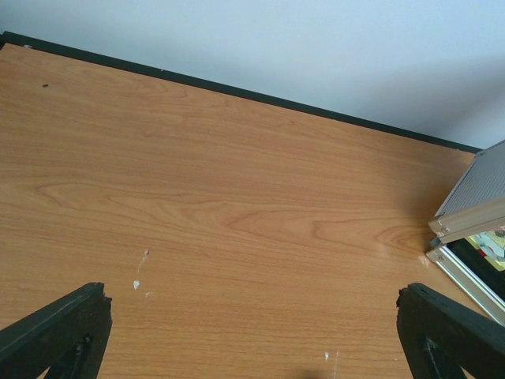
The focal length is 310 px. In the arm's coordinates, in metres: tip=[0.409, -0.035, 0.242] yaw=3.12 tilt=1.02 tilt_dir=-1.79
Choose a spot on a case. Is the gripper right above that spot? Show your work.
Case: pixel (473, 208)
Going straight down, the gripper lands at: (181, 354)
Offset right in the image: about 0.303 m
Offset up in the image: about 0.147 m
Image right, in the arm's axes = (cos(yaw), sin(yaw)) = (cos(3.12), sin(3.12)) = (-1.000, 0.022)
Image up, in the arm's axes = (-sin(yaw), cos(yaw)) = (-0.022, -1.000)
Move = offset right * image right + offset up * image up = 0.303 * (-1.000, 0.022) + 0.147 * (-0.022, -1.000) = (-0.306, -0.140) m
Goal = tip + move = (0.409, -0.035) + (-0.306, -0.140) = (0.103, -0.175) m
Distance to move = sqrt((-0.306)^2 + (-0.140)^2) = 0.337 m
Lined up (within 0.02 m)? 0.337 >= 0.02, so no
